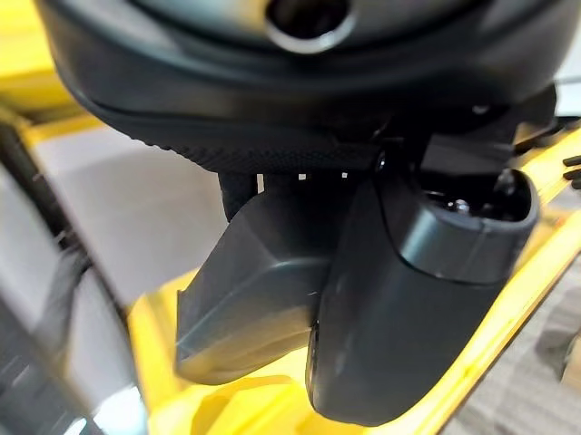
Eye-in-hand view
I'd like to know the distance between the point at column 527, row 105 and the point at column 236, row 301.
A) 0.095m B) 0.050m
A
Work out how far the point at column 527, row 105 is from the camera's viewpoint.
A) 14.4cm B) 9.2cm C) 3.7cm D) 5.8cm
D
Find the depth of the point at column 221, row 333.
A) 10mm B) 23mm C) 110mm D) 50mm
C
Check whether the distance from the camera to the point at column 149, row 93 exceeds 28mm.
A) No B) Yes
B
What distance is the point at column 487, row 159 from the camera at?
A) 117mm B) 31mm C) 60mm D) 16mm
C
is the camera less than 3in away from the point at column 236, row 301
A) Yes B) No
B
